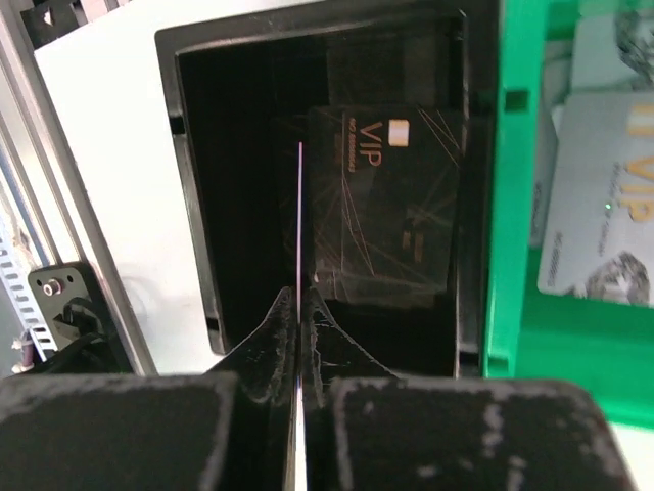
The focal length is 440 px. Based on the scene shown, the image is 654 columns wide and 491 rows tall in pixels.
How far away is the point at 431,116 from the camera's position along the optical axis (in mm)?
197

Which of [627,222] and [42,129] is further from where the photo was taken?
[42,129]

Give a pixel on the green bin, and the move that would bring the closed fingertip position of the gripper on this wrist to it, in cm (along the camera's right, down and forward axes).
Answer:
[514,205], offset (6.7, -3.1, -1.0)

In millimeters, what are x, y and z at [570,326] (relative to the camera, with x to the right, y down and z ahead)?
(117, 39, 216)

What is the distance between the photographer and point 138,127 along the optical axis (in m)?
0.276

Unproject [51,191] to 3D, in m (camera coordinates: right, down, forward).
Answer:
(-0.207, -0.040, 0.318)

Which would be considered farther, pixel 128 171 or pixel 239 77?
pixel 128 171

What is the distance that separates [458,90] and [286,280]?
13.3 cm

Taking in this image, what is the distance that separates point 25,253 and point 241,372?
0.367 metres

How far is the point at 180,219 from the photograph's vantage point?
289mm

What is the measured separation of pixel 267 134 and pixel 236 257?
6.5 centimetres

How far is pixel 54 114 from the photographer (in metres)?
0.304

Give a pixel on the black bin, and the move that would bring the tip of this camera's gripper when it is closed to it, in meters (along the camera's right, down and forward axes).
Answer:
[188,175], offset (-0.048, -0.047, 0.028)

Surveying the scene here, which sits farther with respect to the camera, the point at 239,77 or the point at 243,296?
the point at 243,296

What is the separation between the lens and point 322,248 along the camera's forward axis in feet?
0.782

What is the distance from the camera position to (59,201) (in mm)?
319

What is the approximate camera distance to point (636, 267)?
187 mm

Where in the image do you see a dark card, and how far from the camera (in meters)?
(384,205), 0.218 meters

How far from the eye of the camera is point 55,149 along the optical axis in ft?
1.005

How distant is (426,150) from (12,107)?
298 mm

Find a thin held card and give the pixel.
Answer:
(300, 214)
